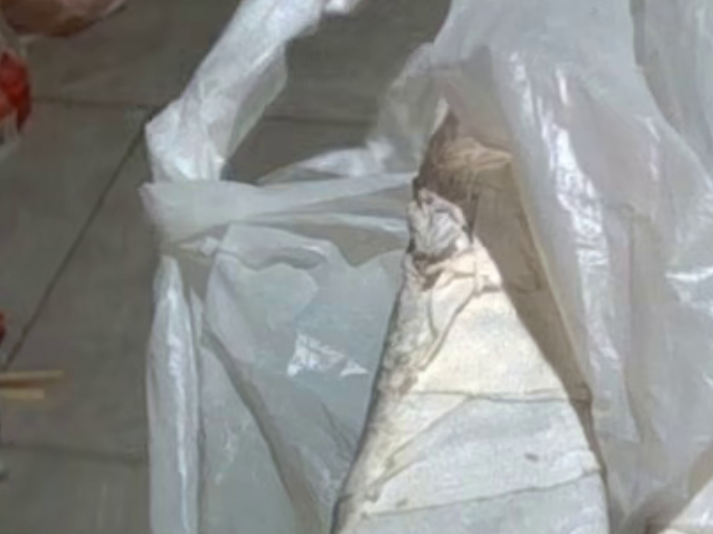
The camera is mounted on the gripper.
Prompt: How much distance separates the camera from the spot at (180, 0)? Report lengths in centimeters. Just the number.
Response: 134.1

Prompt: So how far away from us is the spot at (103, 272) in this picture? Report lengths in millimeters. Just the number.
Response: 1065

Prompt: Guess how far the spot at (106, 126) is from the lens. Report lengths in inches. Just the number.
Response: 47.5

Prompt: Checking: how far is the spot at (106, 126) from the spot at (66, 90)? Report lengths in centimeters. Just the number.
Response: 8.4

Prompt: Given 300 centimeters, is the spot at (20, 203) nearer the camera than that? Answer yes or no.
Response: Yes

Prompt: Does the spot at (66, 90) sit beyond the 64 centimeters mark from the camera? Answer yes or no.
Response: Yes

